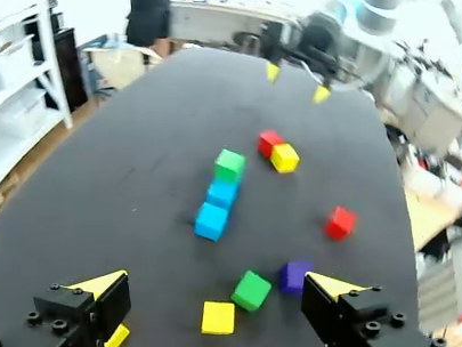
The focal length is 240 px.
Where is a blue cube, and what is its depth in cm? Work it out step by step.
Pixel: (210, 223)
Endpoints: (205, 238), (215, 206)
Apparent size = √((215 - 205)² + (238 - 206)²) = 34 px
Real size ≈ 4.1 cm
Depth = focal length × real size / apparent size = 240 × 4.1 / 34 = 28.9 cm
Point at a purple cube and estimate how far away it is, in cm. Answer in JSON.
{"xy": [293, 271], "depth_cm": 24.6}
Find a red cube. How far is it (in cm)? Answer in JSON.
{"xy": [342, 222], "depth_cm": 29.3}
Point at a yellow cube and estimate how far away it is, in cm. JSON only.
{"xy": [218, 319], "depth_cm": 20.9}
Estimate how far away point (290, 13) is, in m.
1.98
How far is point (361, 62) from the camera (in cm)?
207.6
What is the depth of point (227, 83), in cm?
57.7
